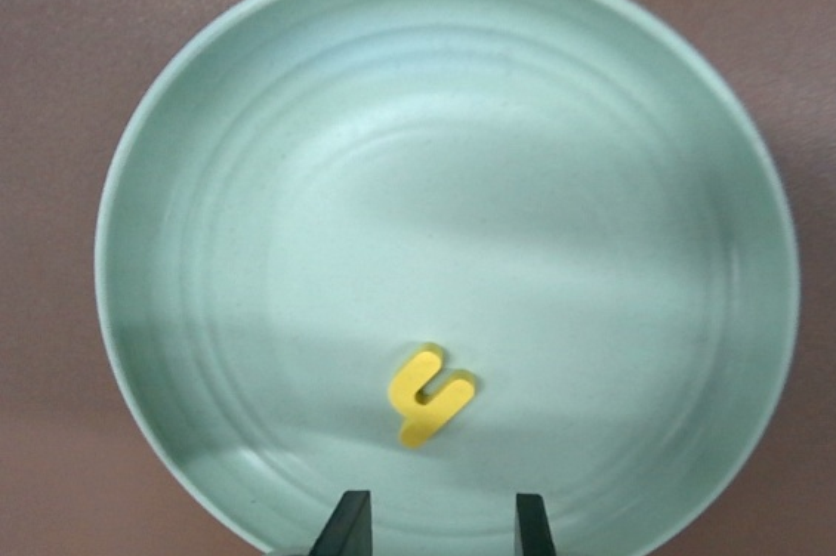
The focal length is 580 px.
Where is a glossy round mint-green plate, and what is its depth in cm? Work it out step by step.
Position in the image: (481, 160)
Edge pixels: (98, 284), (796, 284)
Size in the image = 796 - 98 = 698 px
Real size ≈ 19.3 cm
Depth = focal length * real size / size in the image = 580 * 19.3 / 698 = 16.0 cm
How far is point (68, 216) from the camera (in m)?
0.180
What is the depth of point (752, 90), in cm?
16.2
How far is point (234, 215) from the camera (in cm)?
17.3
